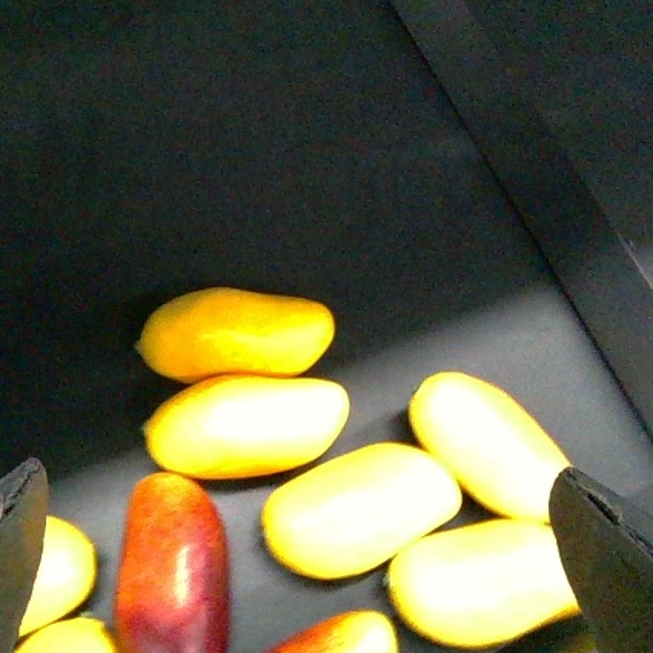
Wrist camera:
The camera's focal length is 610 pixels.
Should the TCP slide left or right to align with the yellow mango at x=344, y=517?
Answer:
right
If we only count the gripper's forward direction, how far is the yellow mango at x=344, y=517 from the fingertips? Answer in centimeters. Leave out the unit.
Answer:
17
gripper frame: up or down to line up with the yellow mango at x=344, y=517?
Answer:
down
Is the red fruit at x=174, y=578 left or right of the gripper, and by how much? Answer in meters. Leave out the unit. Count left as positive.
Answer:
0.05
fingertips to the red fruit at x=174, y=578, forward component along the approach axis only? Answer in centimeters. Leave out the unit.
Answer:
13
